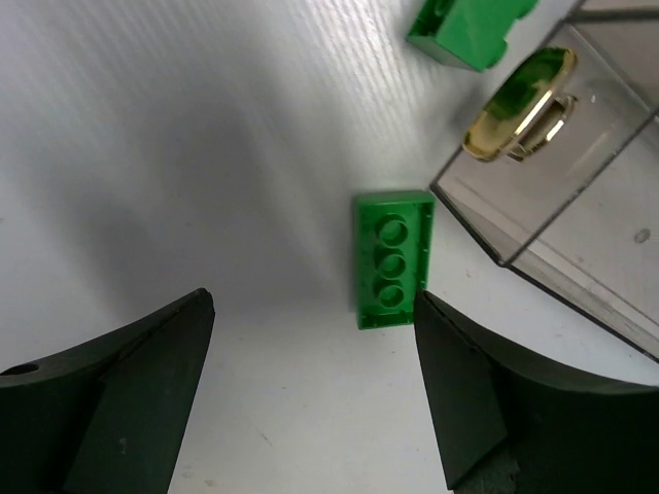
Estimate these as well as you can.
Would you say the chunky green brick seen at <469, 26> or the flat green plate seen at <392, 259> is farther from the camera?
flat green plate
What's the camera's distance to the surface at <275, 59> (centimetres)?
14.3
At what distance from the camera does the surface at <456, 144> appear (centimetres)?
16.5
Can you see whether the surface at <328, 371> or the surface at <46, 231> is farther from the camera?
surface at <328, 371>
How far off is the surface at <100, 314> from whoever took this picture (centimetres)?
18.4
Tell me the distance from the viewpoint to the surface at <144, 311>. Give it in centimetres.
18.6
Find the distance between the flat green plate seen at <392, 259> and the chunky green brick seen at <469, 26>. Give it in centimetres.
9.3
